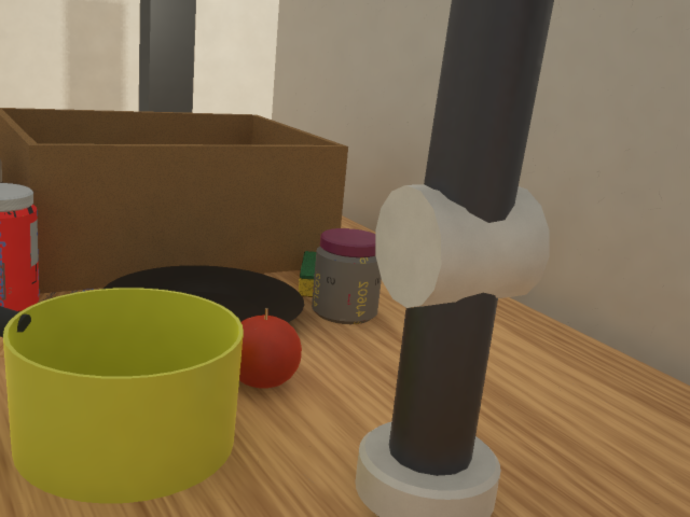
### How far does the pot at (x=121, y=416) lie from the point of view of this shot (mm)? Digits only.
491

### What's the range from the camera to the jar at (x=346, y=277) (mm)? Digits only.
837

### What distance is the point at (x=348, y=207) from the camera at (mm)? Digits only.
1385

### How far does the pot at (x=121, y=416) sit from the jar at (x=346, y=277) (mm)? Digits only.
385

### Let me know the depth of the point at (x=113, y=470). [mm] Digits only.
503

### What's the camera's distance to the point at (x=46, y=285) (mm)? Digits only.
861

